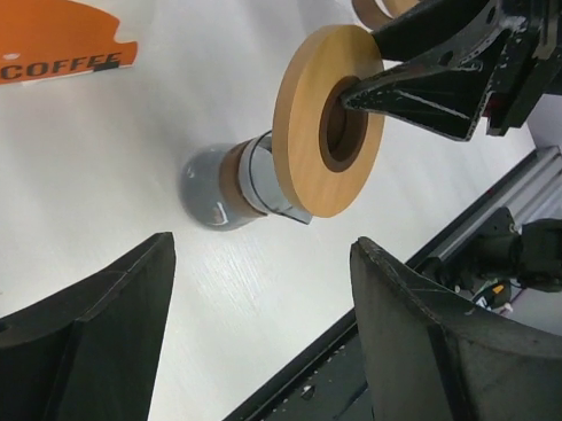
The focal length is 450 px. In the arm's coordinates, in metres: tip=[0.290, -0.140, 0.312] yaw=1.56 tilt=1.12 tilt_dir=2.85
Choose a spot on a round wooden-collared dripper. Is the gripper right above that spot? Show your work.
Round wooden-collared dripper: pixel (326, 143)
Where the gripper would land: (101, 262)
Offset right in the image ≈ 0.086 m
Offset up in the image ≈ 0.068 m
Image right, in the arm's axes = (cos(yaw), sin(yaw)) = (cos(1.56), sin(1.56)) = (0.011, 1.000)
Image up, in the arm's axes = (-sin(yaw), cos(yaw)) = (-1.000, 0.011)
Move = offset right × image right + offset up × image up = 0.086 × (0.011, 1.000) + 0.068 × (-1.000, 0.011) = (-0.067, 0.087) m
Target = tip + move = (0.290, -0.140) + (-0.067, 0.087) = (0.223, -0.053) m
Length of the move = √((-0.067)² + 0.087²) = 0.110 m
Lined up (within 0.02 m)? 0.110 ≥ 0.02, so no
